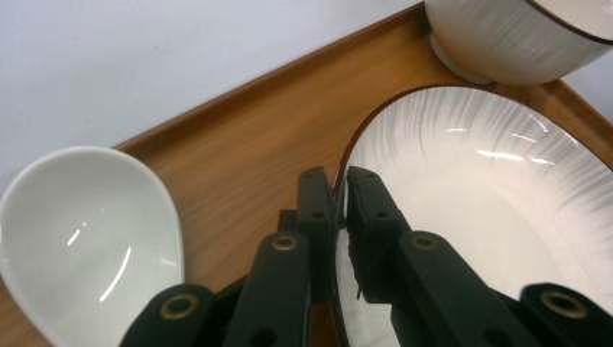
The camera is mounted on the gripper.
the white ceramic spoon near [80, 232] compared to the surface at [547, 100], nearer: The white ceramic spoon near [80, 232].
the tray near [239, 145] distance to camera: 133 millimeters.
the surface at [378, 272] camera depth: 76 millimeters.
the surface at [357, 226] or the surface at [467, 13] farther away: The surface at [467, 13].
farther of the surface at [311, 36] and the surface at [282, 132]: The surface at [311, 36].
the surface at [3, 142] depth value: 109 millimeters.
